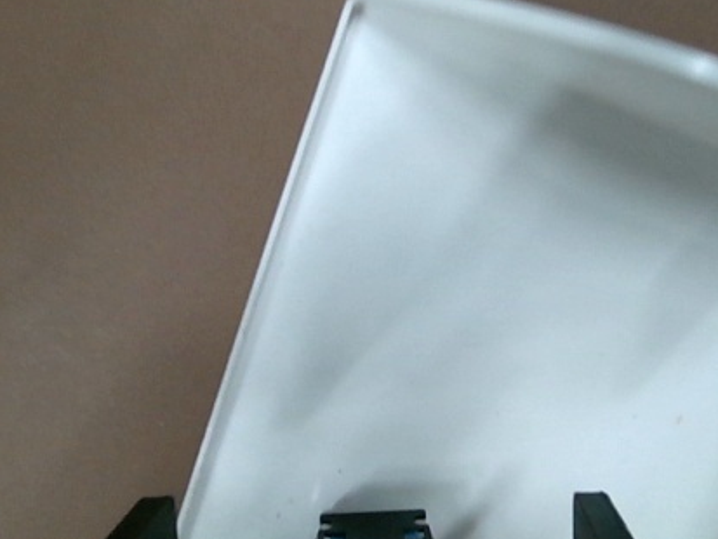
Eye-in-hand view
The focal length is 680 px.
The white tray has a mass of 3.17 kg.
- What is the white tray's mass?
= The white tray's mass is 3.17 kg.
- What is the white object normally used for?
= It is normally used for holding or carrying things.
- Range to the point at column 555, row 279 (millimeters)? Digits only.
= 199
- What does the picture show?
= An empty-looking white tray with raised edges sits on a plain brown surface, with black gripper parts along the bottom edge.
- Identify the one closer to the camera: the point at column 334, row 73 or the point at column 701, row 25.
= point at column 334, row 73
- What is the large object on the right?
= A white tray or shallow bin
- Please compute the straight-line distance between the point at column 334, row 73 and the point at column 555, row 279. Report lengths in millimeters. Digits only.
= 88
